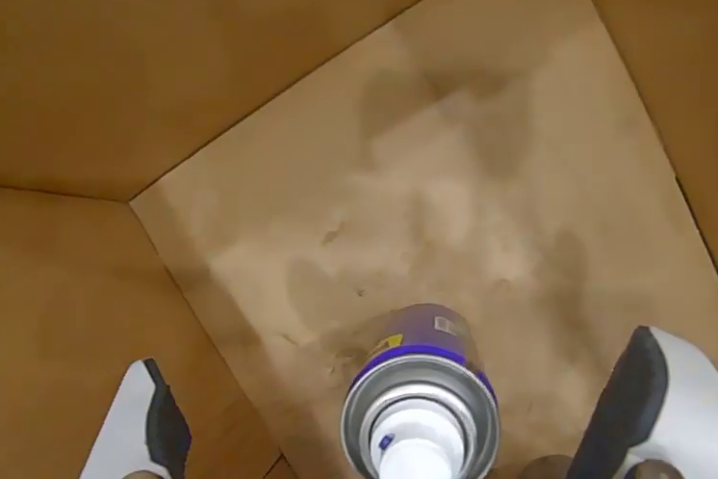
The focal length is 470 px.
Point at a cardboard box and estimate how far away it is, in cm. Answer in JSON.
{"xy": [0, 45], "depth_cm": 10.1}
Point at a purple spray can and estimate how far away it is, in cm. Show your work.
Position in the image: (423, 393)
Edges: (342, 441), (488, 377)
Size in pixels = sqrt((488 - 342)^2 + (441 - 377)^2) = 159 px
Real size: about 4.2 cm
Depth = focal length * real size / size in pixels = 470 * 4.2 / 159 = 12.4 cm
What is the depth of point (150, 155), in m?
0.19
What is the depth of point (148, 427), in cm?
9.5
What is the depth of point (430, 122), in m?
0.20
